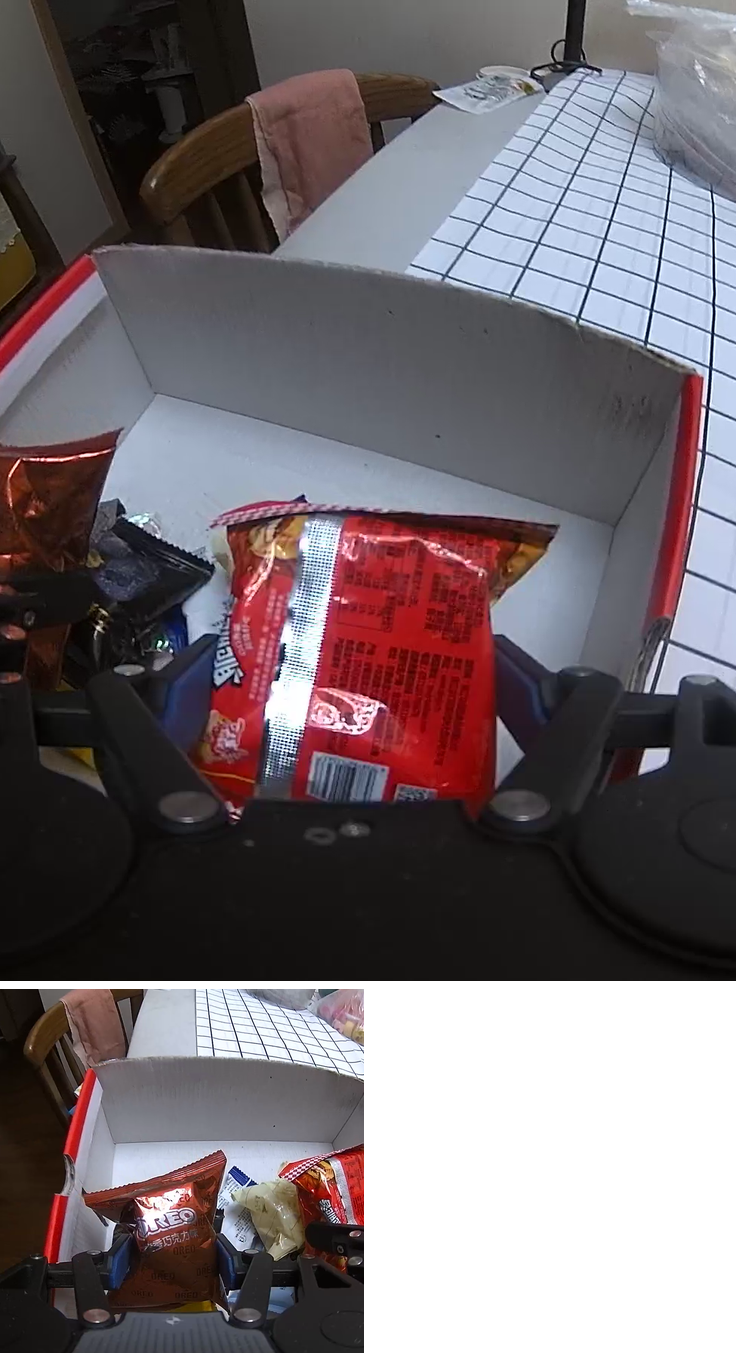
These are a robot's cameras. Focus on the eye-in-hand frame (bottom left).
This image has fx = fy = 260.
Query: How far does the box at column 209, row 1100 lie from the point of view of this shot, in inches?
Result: 9.4 in.
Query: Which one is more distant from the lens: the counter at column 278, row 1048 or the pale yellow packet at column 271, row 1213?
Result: The counter.
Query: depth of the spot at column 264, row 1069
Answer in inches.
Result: 8.2 in.
